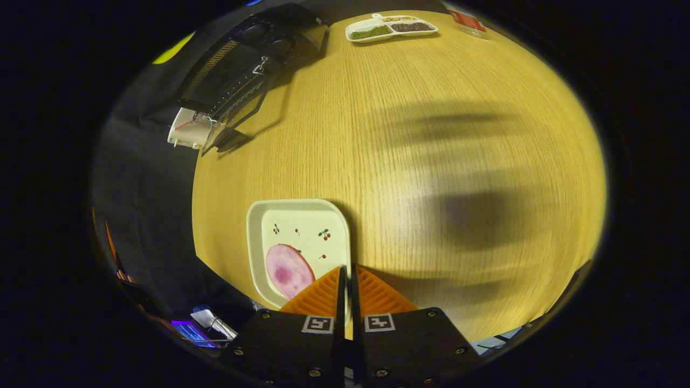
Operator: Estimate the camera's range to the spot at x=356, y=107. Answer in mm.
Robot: The estimated depth of the spot at x=356, y=107 from the camera is 157 mm.
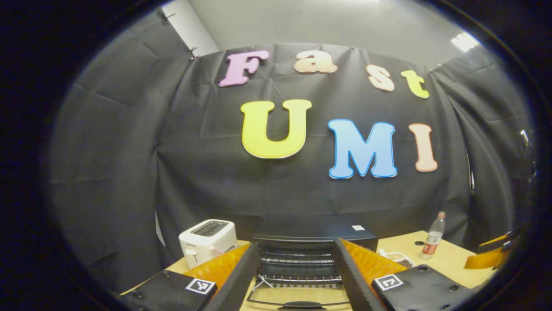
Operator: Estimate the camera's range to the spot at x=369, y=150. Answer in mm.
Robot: The estimated depth of the spot at x=369, y=150 from the camera is 703 mm.
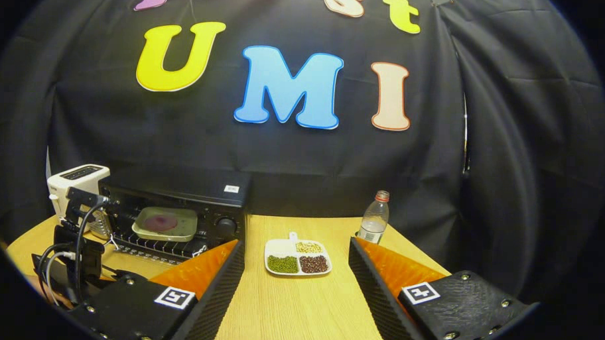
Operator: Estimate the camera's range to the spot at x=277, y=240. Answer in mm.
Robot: The estimated depth of the spot at x=277, y=240 from the camera is 536 mm.
